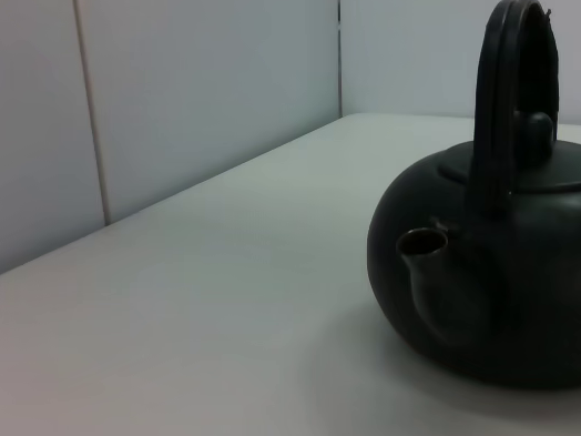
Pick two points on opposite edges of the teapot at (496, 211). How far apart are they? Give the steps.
True size ≈ 15.1 cm
Opposite edges: (496, 6), (496, 383)
Size in the image = 383 − 6 = 377 px
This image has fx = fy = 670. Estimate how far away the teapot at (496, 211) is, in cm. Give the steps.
Depth = focal length × true size ÷ size in the image = 670 × 15.1 ÷ 377 = 26.8 cm
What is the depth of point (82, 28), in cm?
46.2
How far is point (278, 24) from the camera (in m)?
0.668
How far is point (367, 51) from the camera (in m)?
0.780
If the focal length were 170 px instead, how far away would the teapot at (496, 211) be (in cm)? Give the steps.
Depth = focal length × true size ÷ size in the image = 170 × 15.1 ÷ 377 = 6.8 cm
